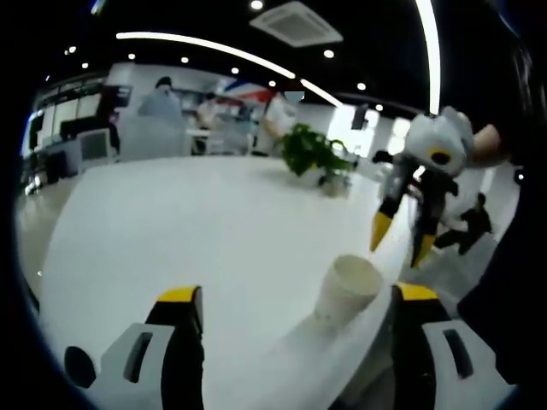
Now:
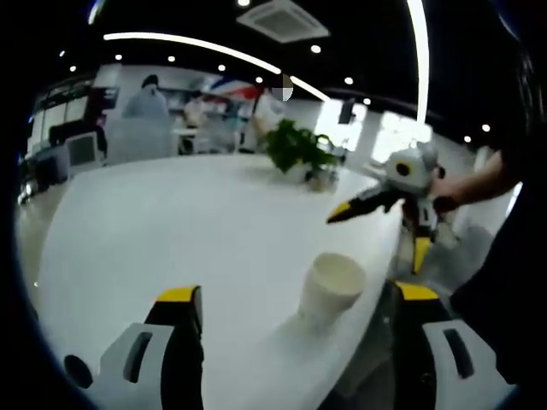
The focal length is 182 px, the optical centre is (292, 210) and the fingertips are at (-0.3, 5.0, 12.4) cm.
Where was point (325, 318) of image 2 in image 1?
[340, 319]
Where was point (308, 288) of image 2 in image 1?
[326, 289]
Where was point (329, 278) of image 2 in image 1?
[348, 278]
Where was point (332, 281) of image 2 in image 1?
[350, 282]
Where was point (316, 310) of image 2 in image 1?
[332, 311]
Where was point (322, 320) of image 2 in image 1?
[338, 321]
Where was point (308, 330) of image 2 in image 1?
[322, 330]
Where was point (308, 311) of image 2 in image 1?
[324, 312]
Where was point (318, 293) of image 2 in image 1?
[335, 294]
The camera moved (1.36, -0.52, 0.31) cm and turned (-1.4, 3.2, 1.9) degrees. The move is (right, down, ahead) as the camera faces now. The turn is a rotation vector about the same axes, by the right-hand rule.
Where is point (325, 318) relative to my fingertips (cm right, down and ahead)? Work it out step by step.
Same point in image 1: (340, 319)
Lens distortion: too large to triangulate
Depth by eye ≈ 20.4 cm
Right of the camera ≈ 4.3 cm
Down from the camera ≈ 14.0 cm
From the fingertips = (right, down, depth) - fingertips = (4.3, 14.0, 20.4) - (-0.3, 5.0, 12.4) = (4.6, 9.0, 8.0) cm
Would the fingertips close on that exact spot? no
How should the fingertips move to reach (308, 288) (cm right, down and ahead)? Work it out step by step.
Same point in image 1: (326, 289)
Lens distortion: too large to triangulate
Depth by eye ≈ 20.5 cm
Right of the camera ≈ 2.0 cm
Down from the camera ≈ 9.4 cm
From the fingertips = (right, down, depth) - fingertips = (2.0, 9.4, 20.5) - (-0.3, 5.0, 12.4) = (2.3, 4.4, 8.1) cm
Would the fingertips close on that exact spot? no
